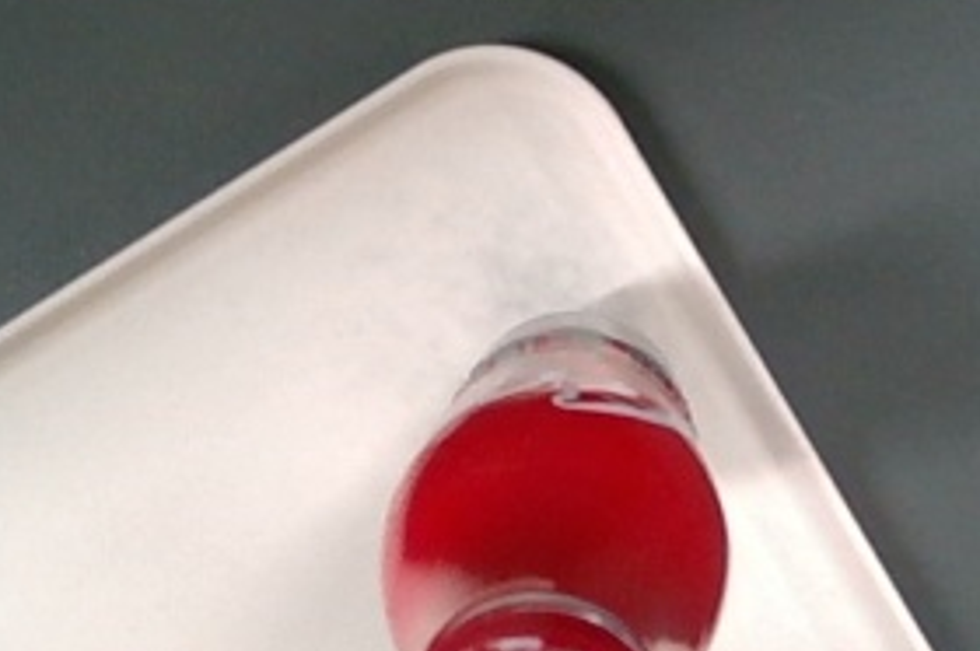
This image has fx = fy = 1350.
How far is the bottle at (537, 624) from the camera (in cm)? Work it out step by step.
Physical size ≈ 4.4 cm
Opposite edges: (390, 624), (712, 624)
Size in the image = 712 - 390 = 322 px
Distance from the camera = focal length · physical size / size in the image = 1350 · 4.4 / 322 = 18.4 cm
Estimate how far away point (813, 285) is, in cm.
32.5
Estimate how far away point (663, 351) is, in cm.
32.6
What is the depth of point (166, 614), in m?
0.339
